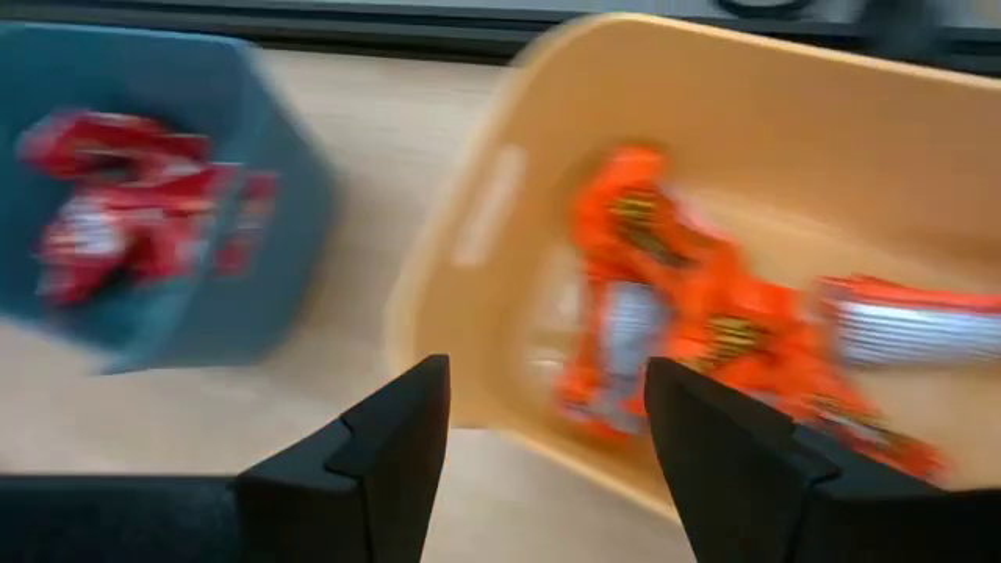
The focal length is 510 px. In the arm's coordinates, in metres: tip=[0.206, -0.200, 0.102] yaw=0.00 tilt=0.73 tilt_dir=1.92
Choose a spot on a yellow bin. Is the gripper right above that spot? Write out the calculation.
Yellow bin: pixel (832, 146)
Where the gripper would land: (598, 401)
Offset right in the image ≈ 0.085 m
Offset up in the image ≈ 0.080 m
Image right, in the arm's axes = (cos(yaw), sin(yaw)) = (cos(0.00), sin(0.00)) = (1.000, 0.000)
Image up, in the arm's axes = (-sin(yaw), cos(yaw)) = (0.000, 1.000)
Move = offset right * image right + offset up * image up = 0.085 * (1.000, 0.000) + 0.080 * (0.000, 1.000) = (0.085, 0.080) m
Target = tip + move = (0.206, -0.200) + (0.085, 0.080) = (0.291, -0.120) m
Distance to move = sqrt(0.085^2 + 0.080^2) = 0.117 m
Lined up (within 0.02 m)? 0.117 >= 0.02, so no
